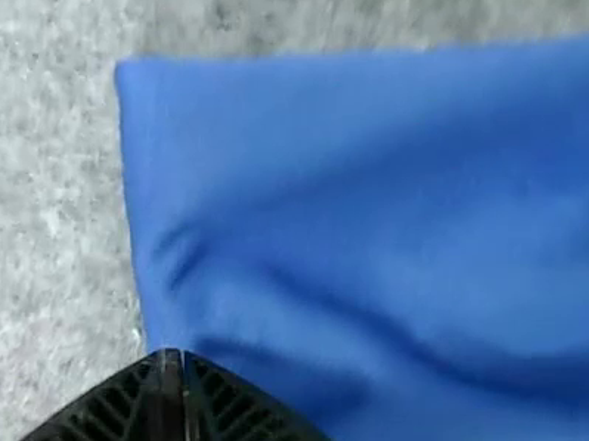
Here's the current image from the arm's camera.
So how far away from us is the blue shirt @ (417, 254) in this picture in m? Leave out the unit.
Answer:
0.14
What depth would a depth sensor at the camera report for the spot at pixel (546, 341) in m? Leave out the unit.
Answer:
0.14
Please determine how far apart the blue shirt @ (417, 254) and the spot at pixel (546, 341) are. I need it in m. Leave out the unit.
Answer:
0.03
